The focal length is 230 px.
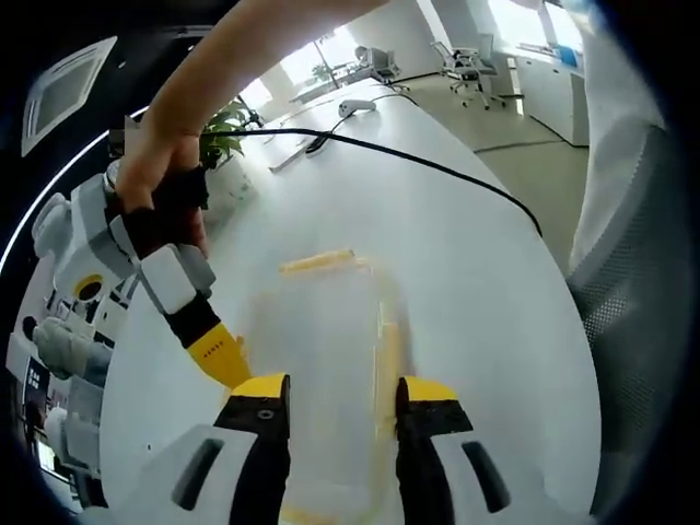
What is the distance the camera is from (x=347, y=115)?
2.083ft

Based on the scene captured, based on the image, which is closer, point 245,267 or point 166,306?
point 166,306

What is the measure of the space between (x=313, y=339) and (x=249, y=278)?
165 mm

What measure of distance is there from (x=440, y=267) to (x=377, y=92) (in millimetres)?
928

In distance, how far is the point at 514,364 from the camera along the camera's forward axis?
0.133 meters

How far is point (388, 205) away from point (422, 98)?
3.502 metres

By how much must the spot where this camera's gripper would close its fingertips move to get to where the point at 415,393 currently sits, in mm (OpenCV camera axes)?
(30, -1, -44)

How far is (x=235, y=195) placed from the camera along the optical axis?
0.502 metres

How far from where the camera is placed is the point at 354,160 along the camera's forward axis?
16.21 inches

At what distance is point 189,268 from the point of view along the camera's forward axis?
113 mm

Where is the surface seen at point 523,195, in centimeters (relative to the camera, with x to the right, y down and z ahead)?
(112.6, -47.9, 110.7)

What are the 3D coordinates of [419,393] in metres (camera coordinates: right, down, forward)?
(0.029, 0.049, 0.080)

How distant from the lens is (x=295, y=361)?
0.216 meters

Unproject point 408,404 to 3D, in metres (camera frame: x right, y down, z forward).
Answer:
(0.023, 0.051, 0.075)

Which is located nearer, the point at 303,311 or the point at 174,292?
the point at 174,292

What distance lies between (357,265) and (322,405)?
0.151 metres

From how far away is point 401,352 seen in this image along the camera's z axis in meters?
0.181

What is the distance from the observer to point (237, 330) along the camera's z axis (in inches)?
10.84

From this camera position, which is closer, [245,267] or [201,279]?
[201,279]

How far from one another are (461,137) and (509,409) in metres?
2.235

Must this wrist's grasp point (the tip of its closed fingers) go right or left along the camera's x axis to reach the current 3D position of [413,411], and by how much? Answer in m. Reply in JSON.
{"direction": "right", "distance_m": 0.026}

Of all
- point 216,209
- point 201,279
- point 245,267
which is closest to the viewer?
point 201,279

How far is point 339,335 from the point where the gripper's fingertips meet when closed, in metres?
0.092

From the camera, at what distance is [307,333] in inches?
9.07

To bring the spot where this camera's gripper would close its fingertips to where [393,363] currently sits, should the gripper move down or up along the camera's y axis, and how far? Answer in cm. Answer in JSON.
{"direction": "down", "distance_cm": 2.7}

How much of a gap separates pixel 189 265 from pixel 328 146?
1.690 ft

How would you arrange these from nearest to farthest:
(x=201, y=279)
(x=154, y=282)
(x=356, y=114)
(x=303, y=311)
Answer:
(x=154, y=282) < (x=201, y=279) < (x=303, y=311) < (x=356, y=114)
